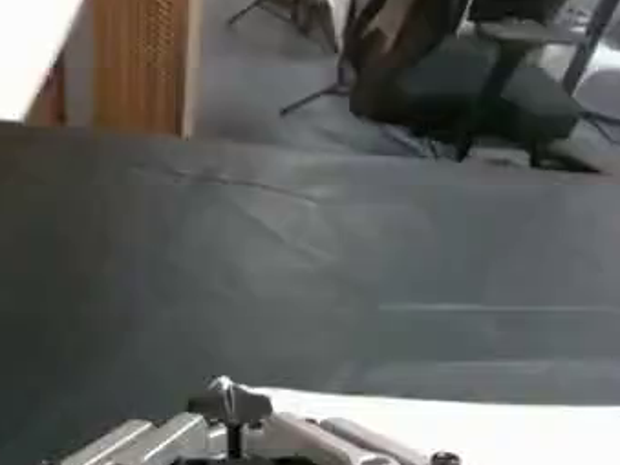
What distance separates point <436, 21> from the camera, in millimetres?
1482
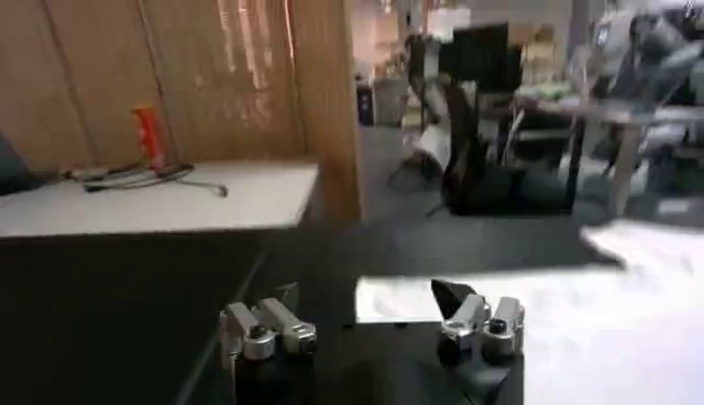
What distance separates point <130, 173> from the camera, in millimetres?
1308
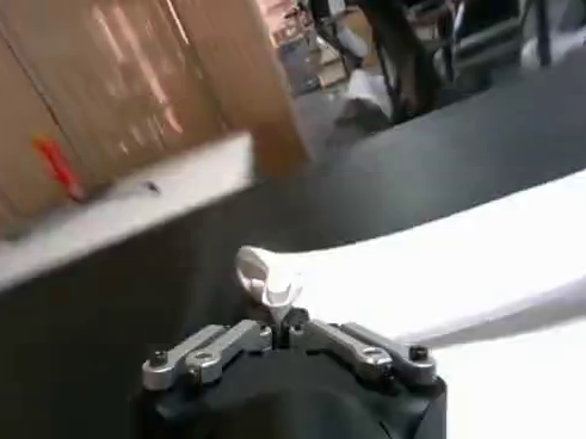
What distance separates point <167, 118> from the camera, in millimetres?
1311
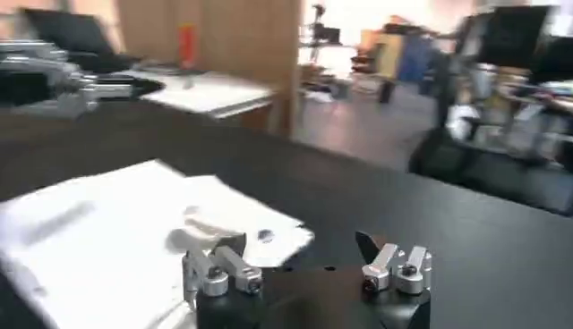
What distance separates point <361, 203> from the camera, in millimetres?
479
